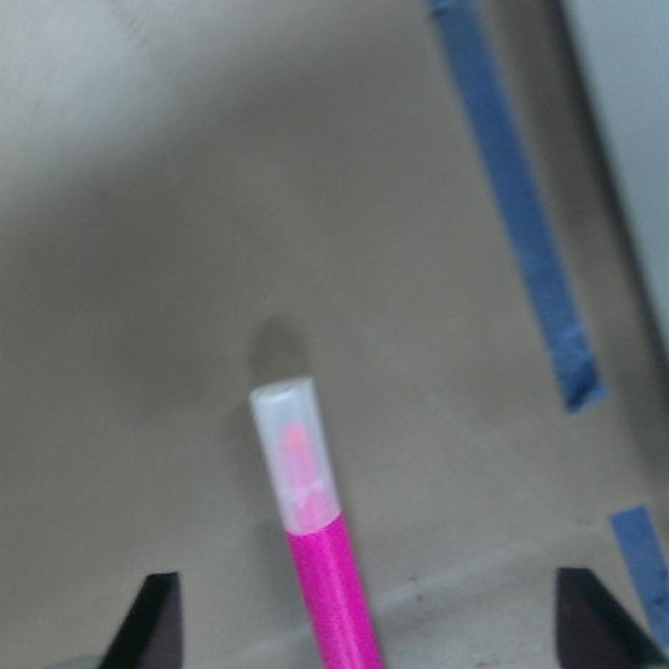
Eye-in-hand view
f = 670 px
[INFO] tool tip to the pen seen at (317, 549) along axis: 13 millimeters
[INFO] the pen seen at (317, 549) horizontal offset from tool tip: left by 11 millimeters
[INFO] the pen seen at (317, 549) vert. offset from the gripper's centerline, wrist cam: up by 4 millimeters
